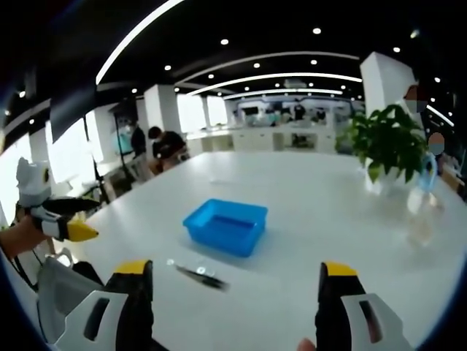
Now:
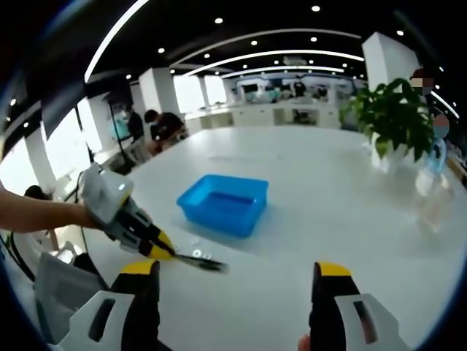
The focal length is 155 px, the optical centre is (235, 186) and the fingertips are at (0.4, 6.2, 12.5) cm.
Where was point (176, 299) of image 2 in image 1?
[180, 310]
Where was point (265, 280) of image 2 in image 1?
[265, 295]
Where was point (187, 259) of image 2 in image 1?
[192, 274]
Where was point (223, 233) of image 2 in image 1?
[225, 253]
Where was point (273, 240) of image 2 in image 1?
[271, 259]
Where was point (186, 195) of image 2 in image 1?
[191, 217]
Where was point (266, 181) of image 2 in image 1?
[265, 207]
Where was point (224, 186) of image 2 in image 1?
[226, 210]
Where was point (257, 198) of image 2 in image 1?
[258, 222]
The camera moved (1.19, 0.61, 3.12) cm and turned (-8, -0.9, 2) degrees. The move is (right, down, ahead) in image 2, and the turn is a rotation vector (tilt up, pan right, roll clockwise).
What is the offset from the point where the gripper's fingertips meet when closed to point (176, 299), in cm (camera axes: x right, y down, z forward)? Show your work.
In image 1: (180, 310)
Lens distortion: too large to triangulate
Estimated depth ≈ 18.4 cm
Right of the camera ≈ -9.3 cm
Down from the camera ≈ 17.7 cm
Offset = (right, down, depth) - fingertips = (-9.3, 17.7, 18.4) - (0.4, 6.2, 12.5) = (-9.7, 11.5, 5.9) cm
Between the fingers? no
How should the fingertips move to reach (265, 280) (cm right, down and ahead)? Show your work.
In image 1: (265, 295)
Lens distortion: too large to triangulate
Estimated depth ≈ 19.9 cm
Right of the camera ≈ 4.6 cm
Down from the camera ≈ 14.0 cm
Offset = (right, down, depth) - fingertips = (4.6, 14.0, 19.9) - (0.4, 6.2, 12.5) = (4.2, 7.8, 7.4) cm
Between the fingers? no
